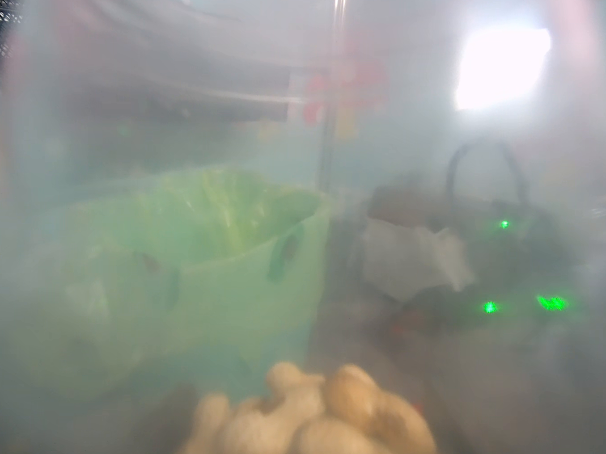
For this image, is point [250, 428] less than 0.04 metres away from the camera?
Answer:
no
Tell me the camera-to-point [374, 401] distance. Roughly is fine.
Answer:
0.08 metres
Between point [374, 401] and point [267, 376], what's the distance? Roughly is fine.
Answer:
0.03 metres
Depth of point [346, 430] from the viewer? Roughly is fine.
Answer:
0.07 metres
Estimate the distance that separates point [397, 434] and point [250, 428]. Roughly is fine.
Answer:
0.04 metres
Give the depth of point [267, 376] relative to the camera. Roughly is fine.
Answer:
0.09 metres
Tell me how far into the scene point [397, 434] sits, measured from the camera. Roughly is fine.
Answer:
0.07 metres
